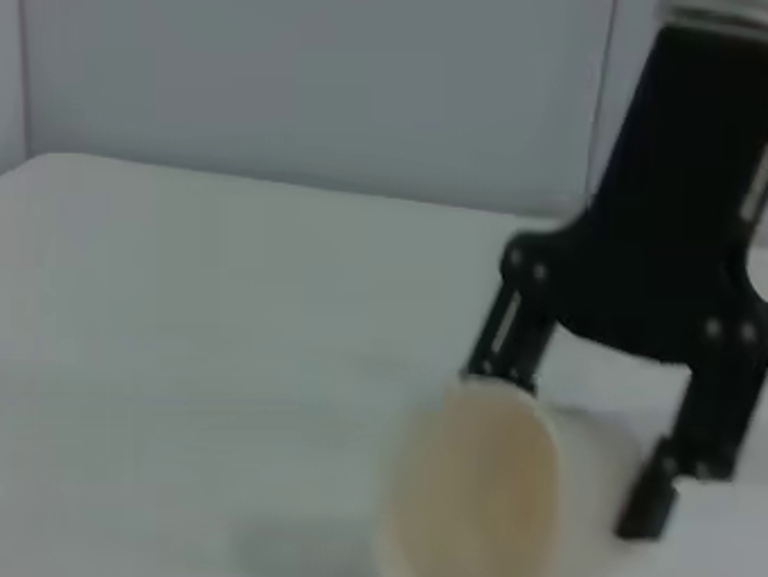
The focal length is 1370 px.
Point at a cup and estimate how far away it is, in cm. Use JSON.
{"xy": [507, 490], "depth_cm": 40.6}
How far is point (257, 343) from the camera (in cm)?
67.3
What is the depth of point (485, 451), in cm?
40.9
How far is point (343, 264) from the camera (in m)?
0.78
